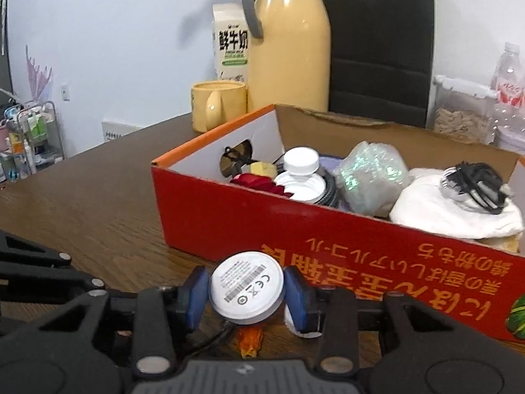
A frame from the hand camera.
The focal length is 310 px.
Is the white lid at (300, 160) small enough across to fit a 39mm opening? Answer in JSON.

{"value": true}

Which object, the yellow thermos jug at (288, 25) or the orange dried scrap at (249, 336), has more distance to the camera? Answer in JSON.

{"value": "yellow thermos jug"}

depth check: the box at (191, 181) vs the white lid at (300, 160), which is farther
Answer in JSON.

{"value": "white lid"}

